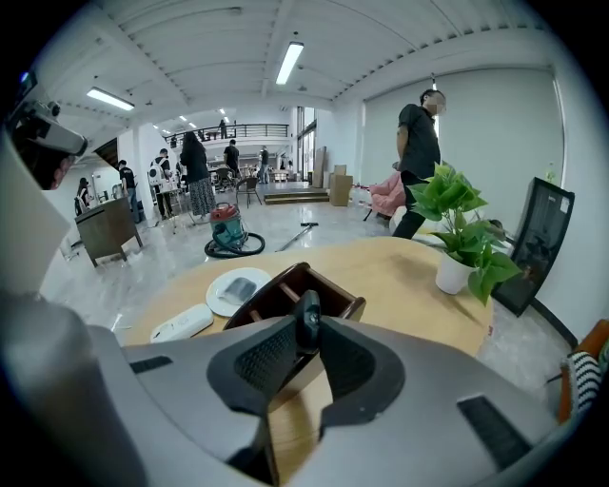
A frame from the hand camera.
Q: So how far is the spot @ (306, 322) from pixel (220, 221)?
A: approximately 140 centimetres
Q: Estimate how far from the lens the spot @ (306, 322) is.
A: approximately 10 centimetres
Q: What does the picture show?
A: A gripper reaches over a wooden table with a dark brown box, a white plate and a potted plant, in a large bright room with several people and a vacuum cleaner on the floor.
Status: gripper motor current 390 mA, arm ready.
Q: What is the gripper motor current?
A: The gripper motor current is 390 mA.
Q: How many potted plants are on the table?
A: Just one.
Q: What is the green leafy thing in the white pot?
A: It is a potted plant.
